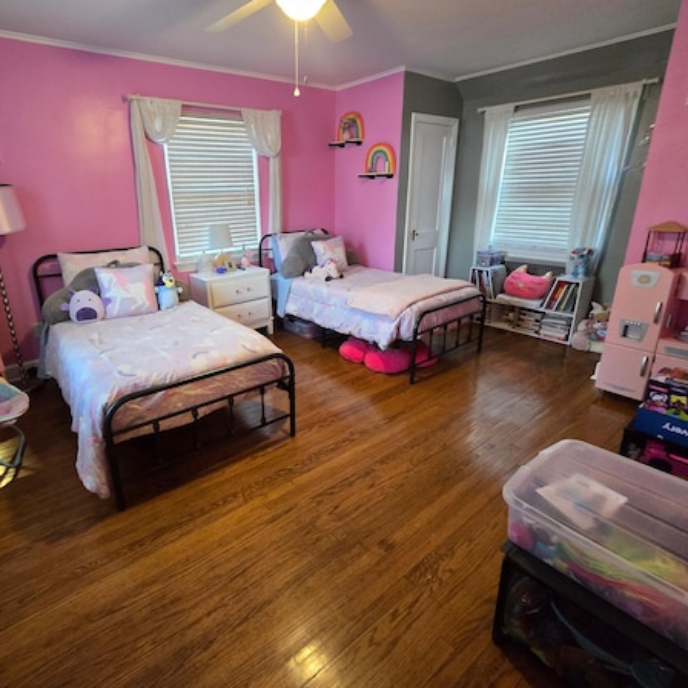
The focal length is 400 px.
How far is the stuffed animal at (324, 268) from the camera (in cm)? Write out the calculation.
Edges: (306, 277), (337, 261)
Physical size ≈ 34.4 cm
Size in pixels = √((337 - 306)² + (277 - 261)²) = 35 px
Depth = focal length × physical size / size in pixels = 400 × 34.4 / 35 = 393.1 cm
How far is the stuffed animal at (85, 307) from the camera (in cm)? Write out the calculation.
Edges: (65, 306), (104, 306)
Physical size ≈ 29.2 cm
Size in pixels = 104 - 65 = 39 px
Depth = focal length × physical size / size in pixels = 400 × 29.2 / 39 = 299.5 cm
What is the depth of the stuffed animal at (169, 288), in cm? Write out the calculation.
Edges: (167, 271), (167, 309)
Physical size ≈ 30.6 cm
Size in pixels = 309 - 271 = 38 px
Depth = focal length × physical size / size in pixels = 400 × 30.6 / 38 = 322.1 cm
